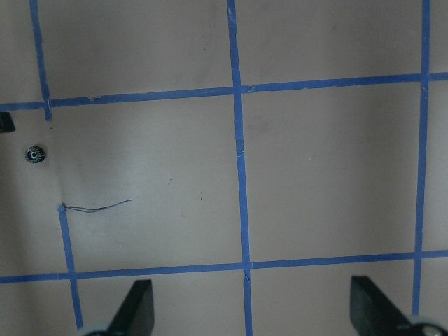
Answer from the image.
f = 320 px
The distance from the fingertips to the small black bearing gear @ [35, 155] is 382mm.
